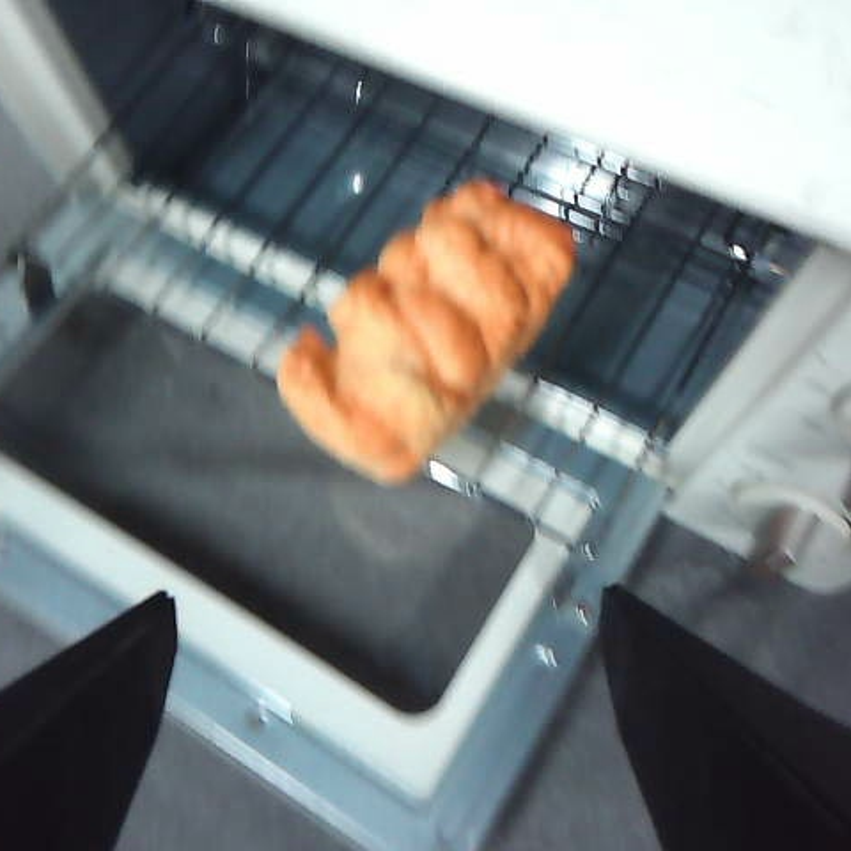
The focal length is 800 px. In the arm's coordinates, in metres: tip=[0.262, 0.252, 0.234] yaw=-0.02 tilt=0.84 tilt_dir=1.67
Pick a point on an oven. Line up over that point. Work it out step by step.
Oven: pixel (729, 376)
Going straight down, the gripper lands at: (447, 732)
Gap right in the picture ≈ 0.082 m
Gap up in the picture ≈ 0.080 m
Picture right, in the arm's axes = (cos(yaw), sin(yaw)) = (cos(-0.02), sin(-0.02)) = (1.000, -0.020)
Picture up, in the arm's axes = (-sin(yaw), cos(yaw)) = (0.020, 1.000)
Move = gap right × picture right + gap up × picture up = 0.082 × (1.000, -0.020) + 0.080 × (0.020, 1.000) = (0.084, 0.078) m
Goal = tip + move = (0.262, 0.252) + (0.084, 0.078) = (0.346, 0.330) m
Distance to move = √(0.084² + 0.078²) = 0.115 m
Lined up already (within 0.02 m)? 0.115 ≥ 0.02, so no
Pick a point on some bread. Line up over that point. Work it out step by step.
Bread: pixel (456, 300)
Going straight down, the gripper lands at: (447, 732)
Gap right in the picture ≈ 0.011 m
Gap up in the picture ≈ 0.117 m
Picture right, in the arm's axes = (cos(yaw), sin(yaw)) = (cos(-0.02), sin(-0.02)) = (1.000, -0.020)
Picture up, in the arm's axes = (-sin(yaw), cos(yaw)) = (0.020, 1.000)
Move = gap right × picture right + gap up × picture up = 0.011 × (1.000, -0.020) + 0.117 × (0.020, 1.000) = (0.013, 0.117) m
Goal = tip + move = (0.262, 0.252) + (0.013, 0.117) = (0.275, 0.369) m
Distance to move = √(0.013² + 0.117²) = 0.118 m
Lined up already (within 0.02 m)? 0.118 ≥ 0.02, so no
